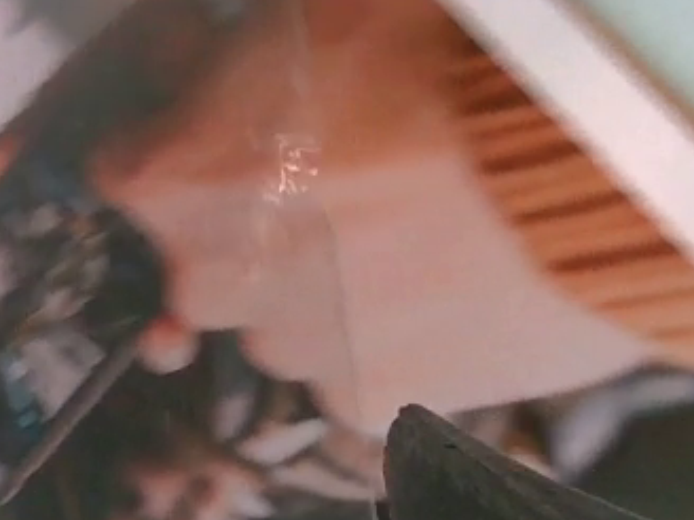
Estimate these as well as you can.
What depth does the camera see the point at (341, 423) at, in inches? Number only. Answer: 9.6
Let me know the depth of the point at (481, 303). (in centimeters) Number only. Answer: 23.3
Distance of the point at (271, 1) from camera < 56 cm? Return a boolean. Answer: true
